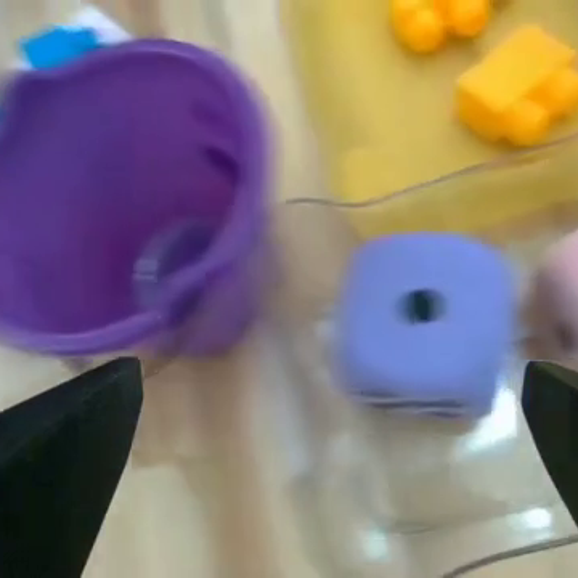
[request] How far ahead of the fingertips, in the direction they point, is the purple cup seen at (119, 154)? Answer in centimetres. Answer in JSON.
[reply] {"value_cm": 23.5}
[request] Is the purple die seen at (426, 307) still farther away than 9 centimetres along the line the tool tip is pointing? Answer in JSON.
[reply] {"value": true}
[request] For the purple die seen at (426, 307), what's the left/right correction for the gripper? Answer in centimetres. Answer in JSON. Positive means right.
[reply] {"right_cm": 5.3}
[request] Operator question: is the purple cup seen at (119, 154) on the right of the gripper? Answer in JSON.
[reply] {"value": false}
